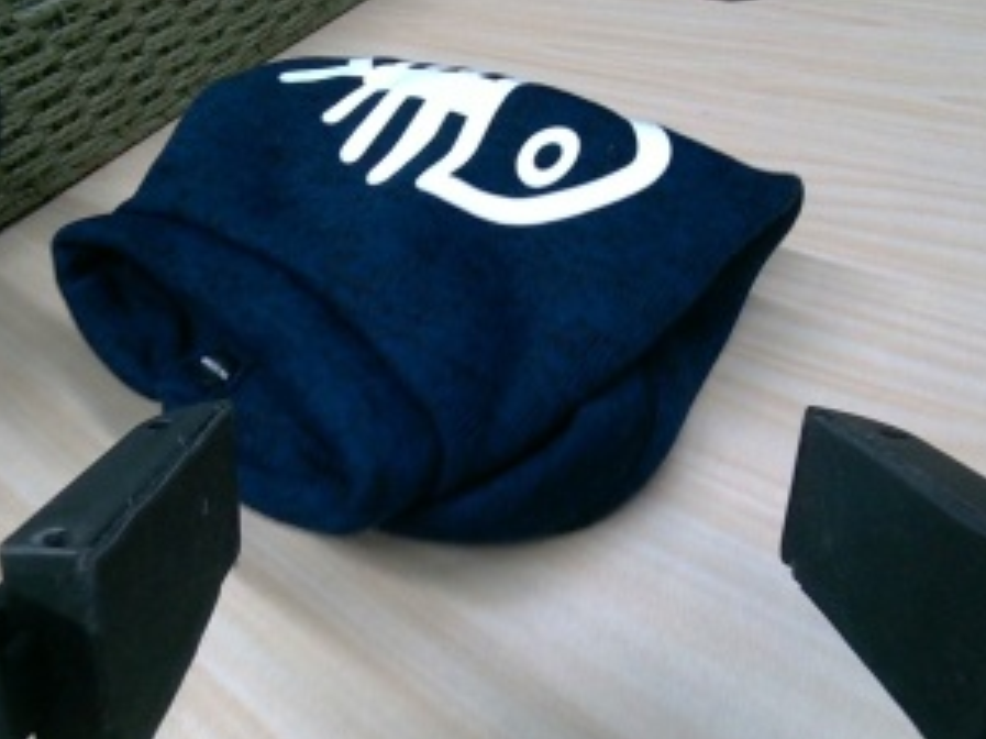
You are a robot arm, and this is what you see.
Could you tell me the width of the garment at pixel column 453, row 288?
195 mm
what is distance of the garment at pixel column 453, row 288 to the camera
194 mm
What's the depth to the basket at pixel column 77, row 90?
342 mm
